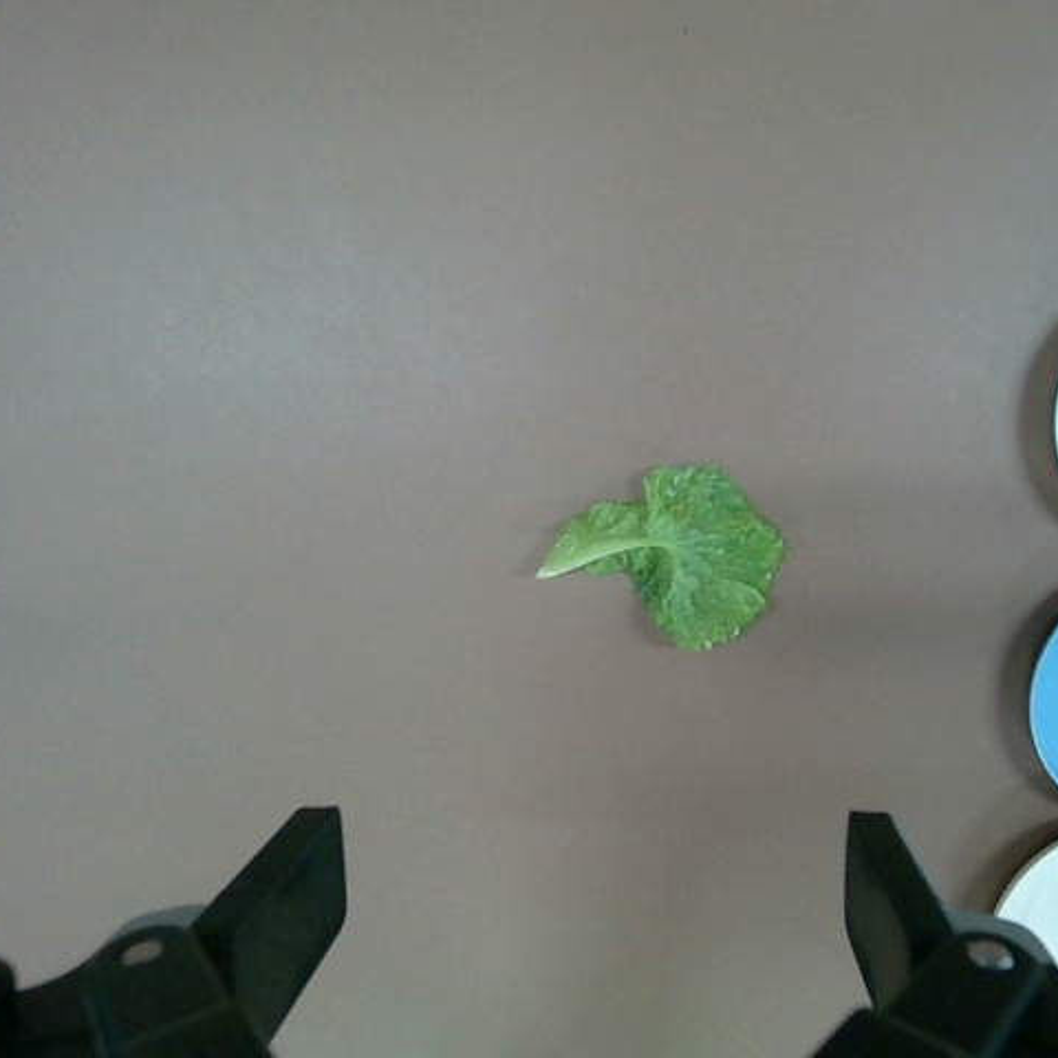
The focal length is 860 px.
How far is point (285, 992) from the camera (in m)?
0.130
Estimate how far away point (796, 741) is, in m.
0.650
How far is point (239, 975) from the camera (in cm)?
11.6
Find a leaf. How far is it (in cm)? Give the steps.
Pixel: (697, 552)
Edges: (591, 504), (767, 591)
Size in pixels = √((767 − 591)² + (591 − 504)²) = 196 px
Real size ≈ 14.1 cm
Depth = focal length × real size ÷ size in pixels = 860 × 14.1 ÷ 196 = 61.9 cm
